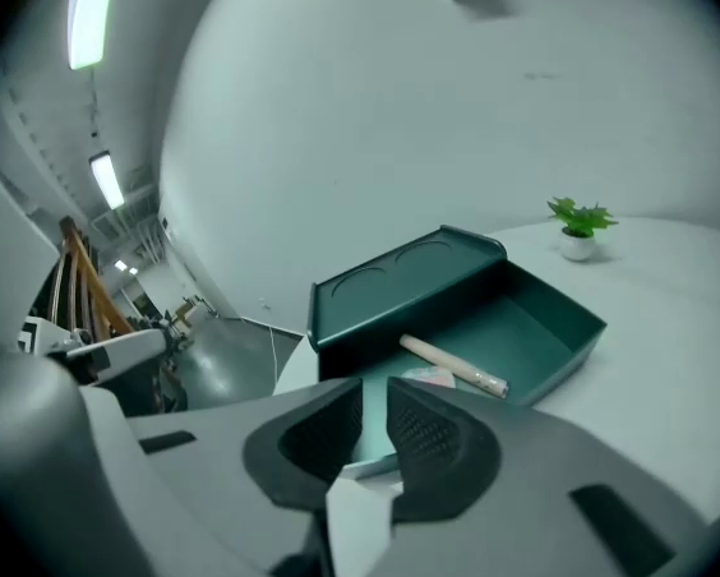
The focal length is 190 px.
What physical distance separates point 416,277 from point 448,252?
6.6 cm

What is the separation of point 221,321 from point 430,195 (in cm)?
375.9

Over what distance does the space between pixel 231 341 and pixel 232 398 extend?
42.47 inches

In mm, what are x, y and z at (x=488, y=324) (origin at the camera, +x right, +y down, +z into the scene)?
(148, 43, 195)

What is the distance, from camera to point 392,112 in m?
0.35

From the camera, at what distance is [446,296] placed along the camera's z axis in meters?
0.19

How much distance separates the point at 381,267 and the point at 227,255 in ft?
5.10

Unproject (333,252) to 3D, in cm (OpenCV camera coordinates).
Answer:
(-10.4, -14.3, 74.6)

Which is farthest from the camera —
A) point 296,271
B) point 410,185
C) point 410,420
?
point 296,271

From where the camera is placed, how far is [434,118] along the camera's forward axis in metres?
0.32

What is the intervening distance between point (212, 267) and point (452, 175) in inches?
90.16

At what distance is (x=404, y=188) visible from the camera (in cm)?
46.3

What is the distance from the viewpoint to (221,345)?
223.3 centimetres

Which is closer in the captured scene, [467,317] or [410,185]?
[467,317]

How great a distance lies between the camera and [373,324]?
191 millimetres

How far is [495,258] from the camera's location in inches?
7.30

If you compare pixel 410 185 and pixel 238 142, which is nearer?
pixel 410 185

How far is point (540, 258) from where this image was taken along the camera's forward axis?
0.24m

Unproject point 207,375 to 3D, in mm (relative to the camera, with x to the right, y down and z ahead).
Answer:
(-1715, 978, 1762)

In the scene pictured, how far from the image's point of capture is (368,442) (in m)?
0.14

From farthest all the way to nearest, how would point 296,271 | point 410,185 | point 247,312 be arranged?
point 247,312
point 296,271
point 410,185

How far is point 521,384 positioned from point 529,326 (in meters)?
0.07

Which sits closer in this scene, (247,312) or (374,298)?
(374,298)
